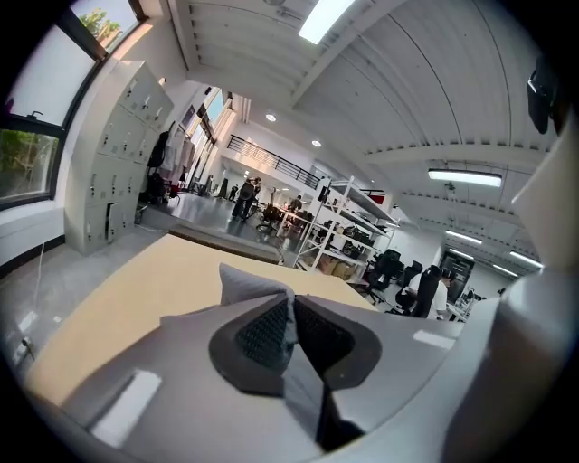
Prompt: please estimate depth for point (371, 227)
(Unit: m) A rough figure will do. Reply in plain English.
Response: 2.5 m from the camera.

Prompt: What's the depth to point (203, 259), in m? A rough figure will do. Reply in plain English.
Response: It's about 0.4 m away.

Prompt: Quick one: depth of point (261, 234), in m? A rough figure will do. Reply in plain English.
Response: The depth is 3.4 m.

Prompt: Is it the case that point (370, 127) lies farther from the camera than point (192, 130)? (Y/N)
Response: N

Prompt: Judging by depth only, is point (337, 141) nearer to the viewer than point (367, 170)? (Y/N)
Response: Y

